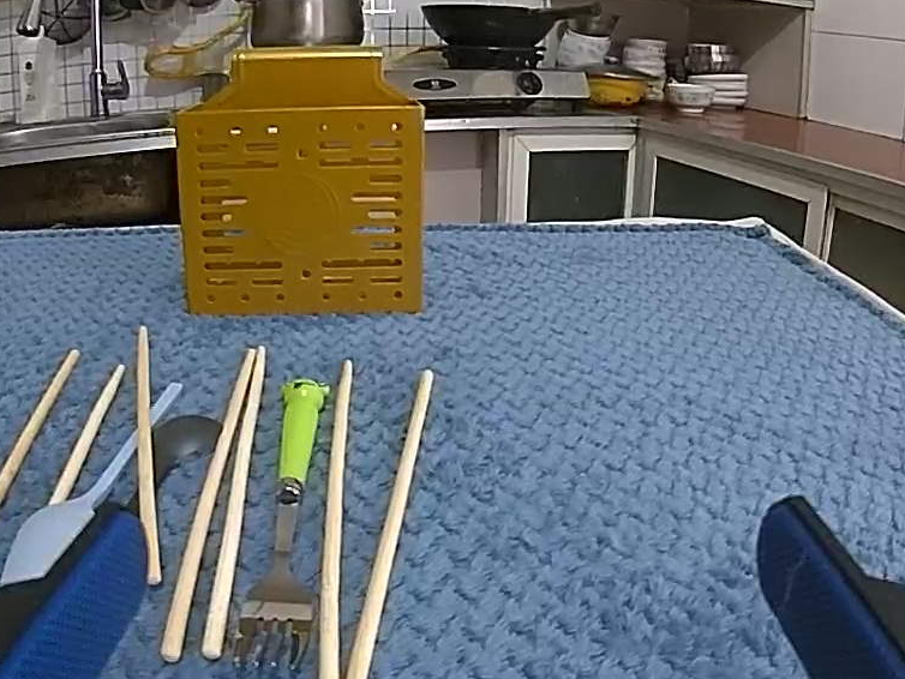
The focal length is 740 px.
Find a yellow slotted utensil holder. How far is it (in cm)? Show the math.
Location: (303, 167)
Edge pixels: (178, 182), (422, 179)
Span in the image = sqrt((422 - 178)^2 + (182 - 179)^2) = 244 px
Actual span ≈ 14.9 cm
Distance from the camera = focal length * actual span / span in the image = 740 * 14.9 / 244 = 45.2 cm
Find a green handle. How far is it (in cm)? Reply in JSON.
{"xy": [303, 395], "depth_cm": 33.9}
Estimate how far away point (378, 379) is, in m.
0.380
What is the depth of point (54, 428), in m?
0.313
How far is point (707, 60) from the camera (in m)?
1.873
